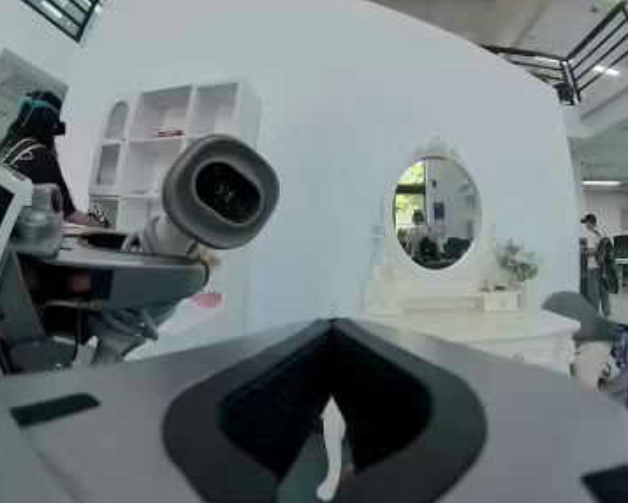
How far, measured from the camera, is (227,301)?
1.31 meters

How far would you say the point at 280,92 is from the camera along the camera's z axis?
1349 mm

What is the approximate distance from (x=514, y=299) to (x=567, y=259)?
48.6cm

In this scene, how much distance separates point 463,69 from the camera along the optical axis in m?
1.16

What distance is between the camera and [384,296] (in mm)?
1182

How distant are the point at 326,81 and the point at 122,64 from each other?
5.738 feet

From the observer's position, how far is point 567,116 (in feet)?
6.98

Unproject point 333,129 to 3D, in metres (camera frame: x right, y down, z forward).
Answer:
(0.100, -0.647, 1.309)

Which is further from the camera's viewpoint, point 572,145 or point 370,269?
point 572,145

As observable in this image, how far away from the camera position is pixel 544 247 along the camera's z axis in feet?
3.78

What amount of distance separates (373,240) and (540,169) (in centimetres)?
102.6

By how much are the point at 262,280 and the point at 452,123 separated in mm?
1324

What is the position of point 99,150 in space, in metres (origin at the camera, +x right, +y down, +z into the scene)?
(-1.347, -0.545, 1.327)

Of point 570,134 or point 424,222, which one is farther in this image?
point 570,134

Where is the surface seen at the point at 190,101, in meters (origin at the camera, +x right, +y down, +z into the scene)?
(-0.685, -0.775, 1.213)

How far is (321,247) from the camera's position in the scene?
4.482 ft

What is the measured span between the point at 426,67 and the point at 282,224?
4.004 feet

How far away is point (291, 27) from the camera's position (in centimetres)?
131.0

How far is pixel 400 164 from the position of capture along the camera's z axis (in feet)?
4.08

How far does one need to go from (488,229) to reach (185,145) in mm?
1622
